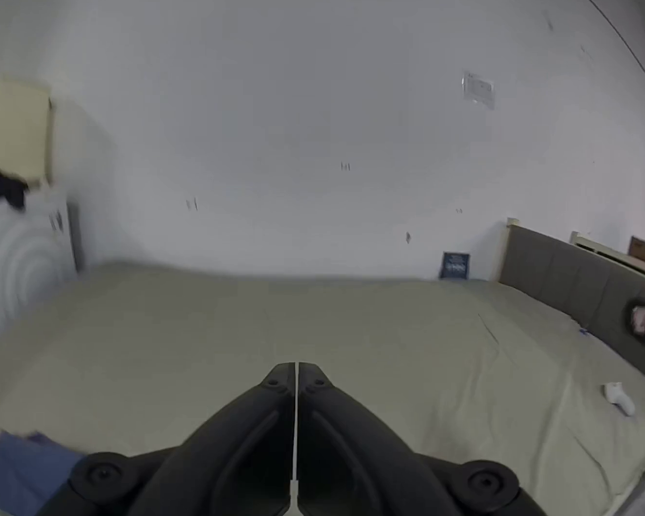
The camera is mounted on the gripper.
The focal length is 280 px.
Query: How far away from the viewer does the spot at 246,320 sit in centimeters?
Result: 74.3
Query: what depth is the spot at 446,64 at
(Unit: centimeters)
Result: 102.9
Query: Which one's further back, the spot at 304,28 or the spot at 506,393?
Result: spot at 304,28
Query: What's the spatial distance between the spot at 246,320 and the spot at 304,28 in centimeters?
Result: 117.3
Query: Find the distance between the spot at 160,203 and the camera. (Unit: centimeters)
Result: 103.2
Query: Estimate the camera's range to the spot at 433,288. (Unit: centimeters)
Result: 113.2
